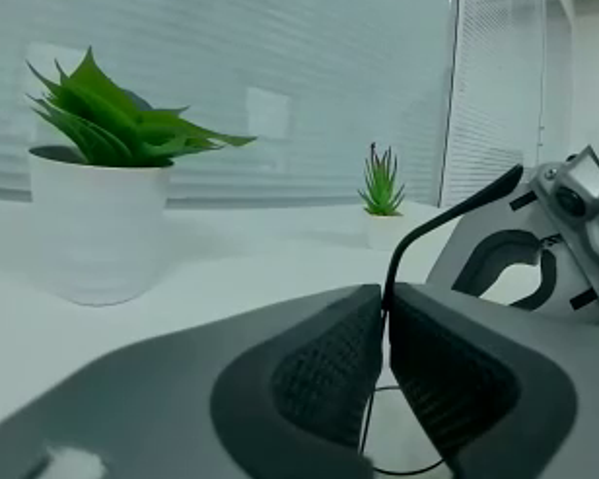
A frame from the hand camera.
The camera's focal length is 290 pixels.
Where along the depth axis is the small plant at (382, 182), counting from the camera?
about 35.8 centimetres

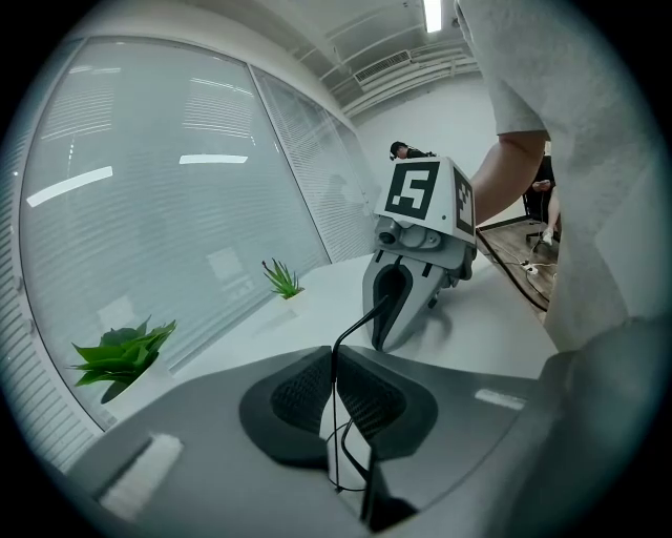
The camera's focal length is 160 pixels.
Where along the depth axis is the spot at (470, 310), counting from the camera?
about 15.8 centimetres

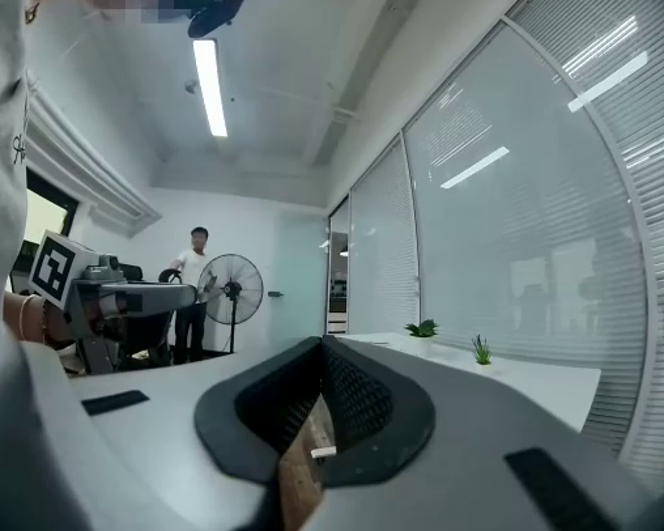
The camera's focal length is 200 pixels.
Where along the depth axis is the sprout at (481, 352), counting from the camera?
about 55.3 centimetres

